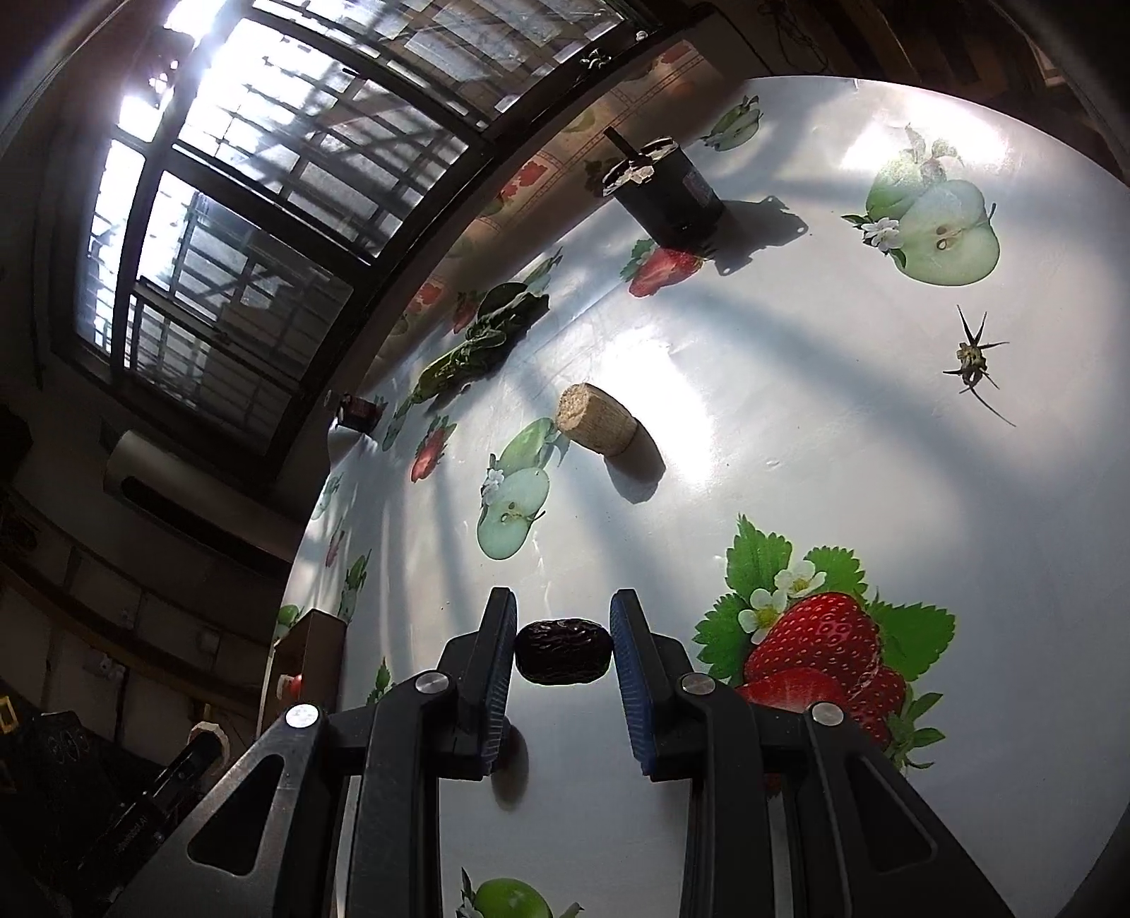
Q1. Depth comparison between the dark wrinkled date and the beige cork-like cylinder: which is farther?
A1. the beige cork-like cylinder

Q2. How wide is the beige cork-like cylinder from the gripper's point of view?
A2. 0.026 m

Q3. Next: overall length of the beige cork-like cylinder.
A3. 0.037 m

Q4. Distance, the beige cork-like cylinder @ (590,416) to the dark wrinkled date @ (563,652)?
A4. 0.104 m

